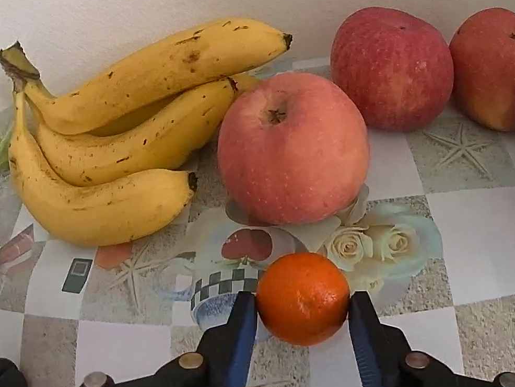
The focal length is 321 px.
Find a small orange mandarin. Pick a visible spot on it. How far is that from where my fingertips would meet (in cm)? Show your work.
Where the fingertips would meet: pixel (302, 306), depth ≈ 12.9 cm
Small orange mandarin: pixel (304, 299), depth ≈ 11.1 cm
Ahead = object depth - fingertip depth = 11.1 - 12.9 = -1.8 cm
Right of the fingertips ≈ 0.1 cm
Down from the fingertips ≈ -0.8 cm
Straight-line distance = √(ahead² + right² + down²) = √((-1.8)² + 0.1² + (-0.8)²) = 2.0 cm
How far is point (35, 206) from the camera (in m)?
0.160
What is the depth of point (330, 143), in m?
0.121
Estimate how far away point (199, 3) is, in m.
0.186
